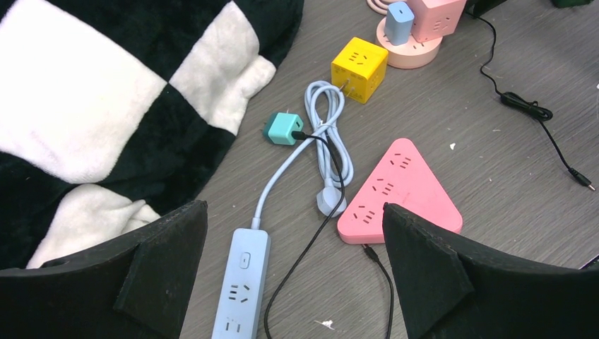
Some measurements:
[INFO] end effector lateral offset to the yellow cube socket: 8.3 centimetres right
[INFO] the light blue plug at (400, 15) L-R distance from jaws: 14.5 centimetres right
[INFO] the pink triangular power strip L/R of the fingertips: right
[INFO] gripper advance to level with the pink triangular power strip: 13.7 centimetres
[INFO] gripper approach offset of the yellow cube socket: 29.3 centimetres
